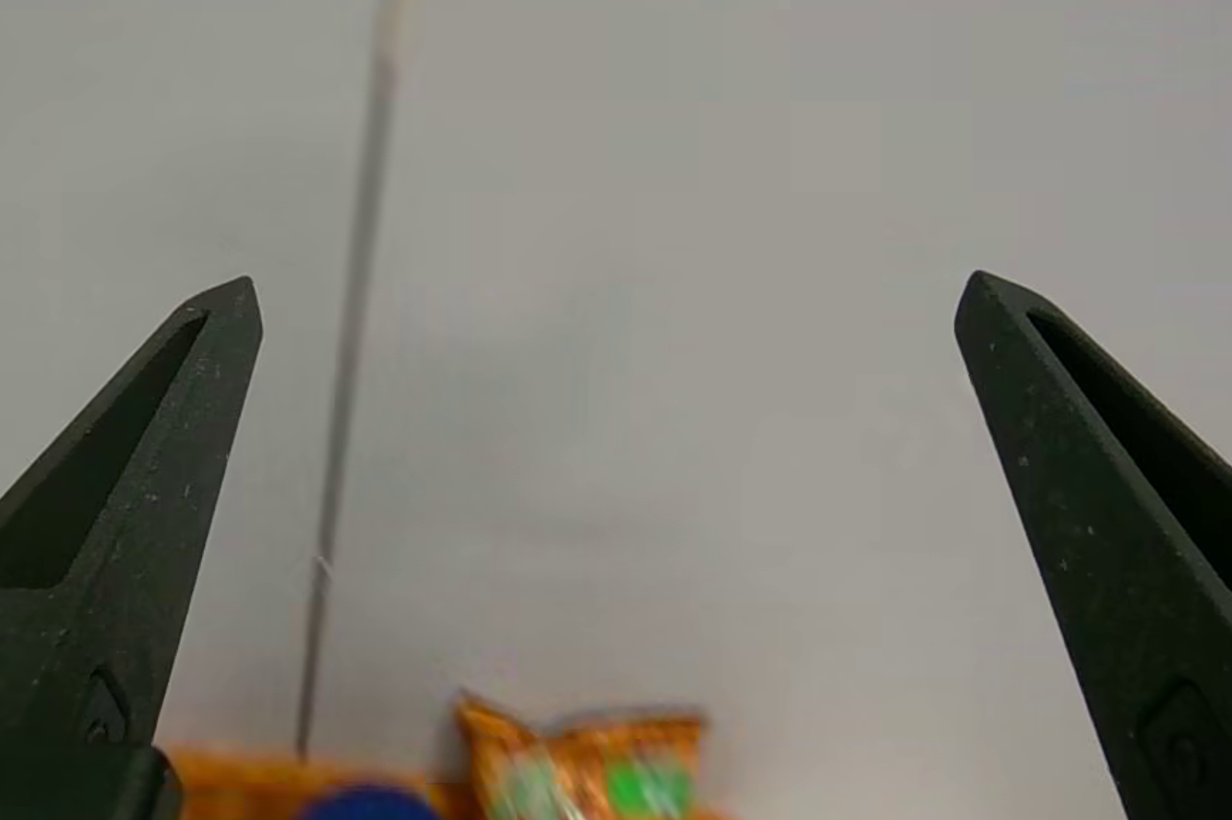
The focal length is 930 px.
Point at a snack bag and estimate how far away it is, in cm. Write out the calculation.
Location: (590, 779)
Endpoints: (470, 763), (692, 780)
Apparent span = √((692 - 470)² + (780 - 763)²) = 223 px
True span ≈ 8.6 cm
Depth = focal length × true span / apparent span = 930 × 8.6 / 223 = 35.9 cm
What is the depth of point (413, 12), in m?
0.26
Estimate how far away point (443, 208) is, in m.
0.29
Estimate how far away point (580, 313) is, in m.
0.31
